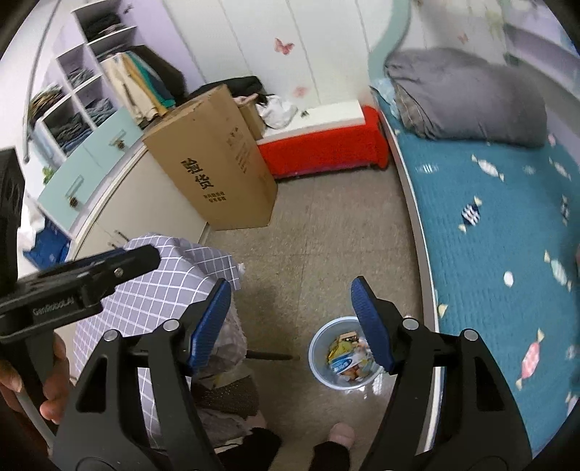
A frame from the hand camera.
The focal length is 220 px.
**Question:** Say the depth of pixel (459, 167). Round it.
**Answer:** Depth: 66 cm.

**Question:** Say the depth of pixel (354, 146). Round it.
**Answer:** Depth: 125 cm.

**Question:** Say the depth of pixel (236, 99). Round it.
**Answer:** Depth: 113 cm.

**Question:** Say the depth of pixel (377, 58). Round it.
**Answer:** Depth: 104 cm.

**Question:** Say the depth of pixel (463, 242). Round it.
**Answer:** Depth: 50 cm.

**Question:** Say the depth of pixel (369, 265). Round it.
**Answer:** Depth: 102 cm.

